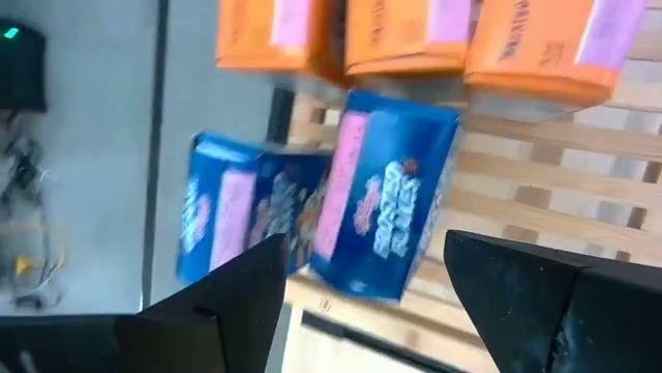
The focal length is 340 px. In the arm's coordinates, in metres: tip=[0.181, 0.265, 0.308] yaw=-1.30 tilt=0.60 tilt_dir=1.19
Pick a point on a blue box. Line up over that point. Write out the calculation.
Blue box: pixel (256, 185)
Where the gripper would land: (378, 243)
Offset right in the image ≈ -0.055 m
Offset up in the image ≈ 0.020 m
Image right, in the arm's axes = (cos(yaw), sin(yaw)) = (cos(-1.30), sin(-1.30)) = (0.267, -0.964)
Image up, in the arm's axes = (-sin(yaw), cos(yaw)) = (0.964, 0.267)
Move = offset right * image right + offset up * image up = -0.055 * (0.267, -0.964) + 0.020 * (0.964, 0.267) = (0.005, 0.058) m
Target = tip + move = (0.181, 0.265) + (0.005, 0.058) = (0.186, 0.323) m
Distance to move = sqrt(0.005^2 + 0.058^2) = 0.058 m
Lined up before the move (within 0.02 m)? 0.058 >= 0.02, so no
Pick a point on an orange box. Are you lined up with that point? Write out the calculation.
Orange box: pixel (408, 34)
Where the gripper would land: (378, 243)
Offset right in the image ≈ 0.012 m
Offset up in the image ≈ 0.072 m
Image right, in the arm's axes = (cos(yaw), sin(yaw)) = (cos(-1.30), sin(-1.30)) = (0.267, -0.964)
Image up, in the arm's axes = (-sin(yaw), cos(yaw)) = (0.964, 0.267)
Move = offset right * image right + offset up * image up = 0.012 * (0.267, -0.964) + 0.072 * (0.964, 0.267) = (0.073, 0.008) m
Target = tip + move = (0.181, 0.265) + (0.073, 0.008) = (0.254, 0.273) m
Distance to move = sqrt(0.073^2 + 0.008^2) = 0.073 m
Lined up (within 0.02 m)? 0.073 >= 0.02, so no
